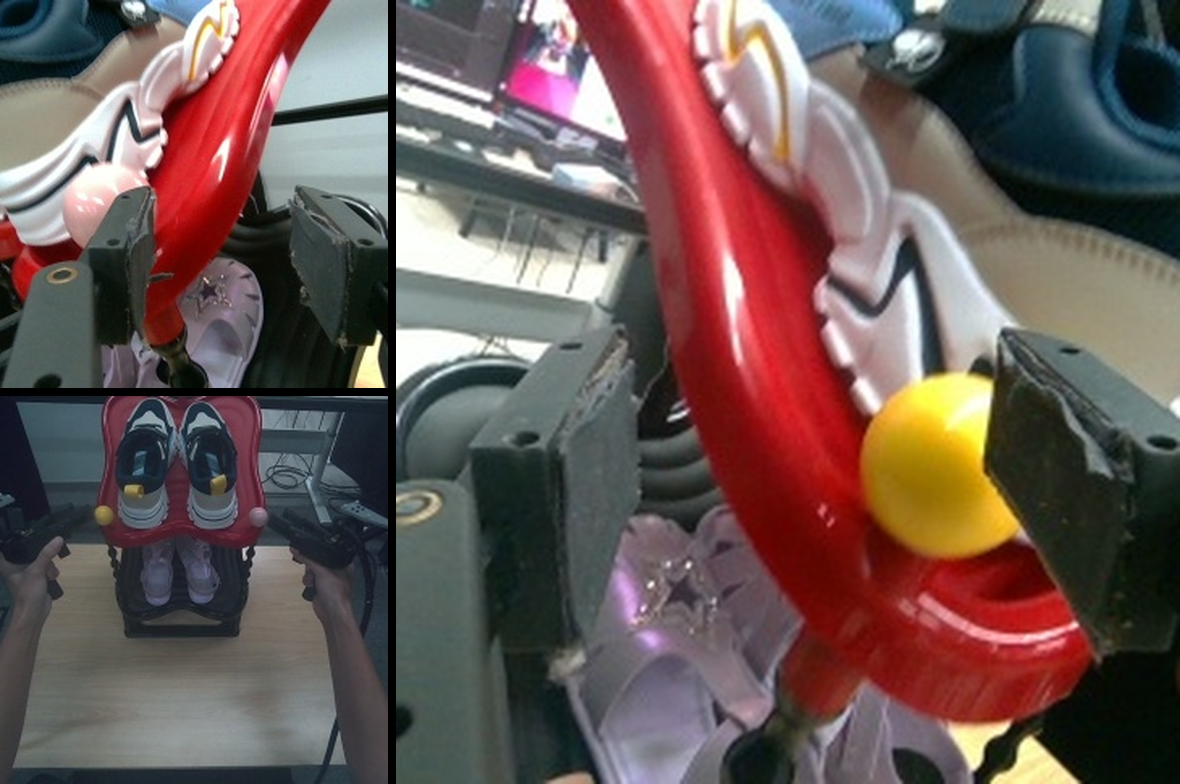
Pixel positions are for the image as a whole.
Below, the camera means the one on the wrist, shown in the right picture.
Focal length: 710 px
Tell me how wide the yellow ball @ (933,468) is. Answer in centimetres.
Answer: 2.1 cm
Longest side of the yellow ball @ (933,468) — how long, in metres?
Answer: 0.030 m
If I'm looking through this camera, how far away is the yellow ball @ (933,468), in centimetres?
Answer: 11.7 cm
